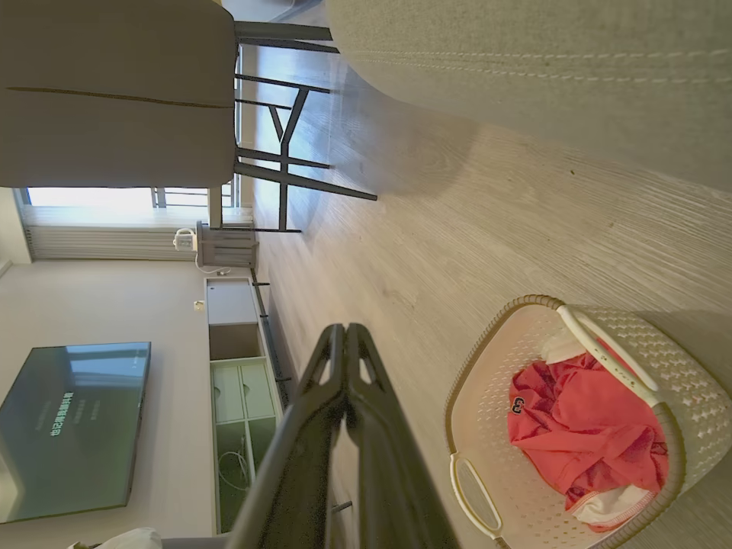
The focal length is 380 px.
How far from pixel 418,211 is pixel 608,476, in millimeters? Roughly 619mm.
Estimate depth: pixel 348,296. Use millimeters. It's 1327mm away.
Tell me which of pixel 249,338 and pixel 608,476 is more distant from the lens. pixel 249,338
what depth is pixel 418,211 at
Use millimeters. Roughly 886mm.
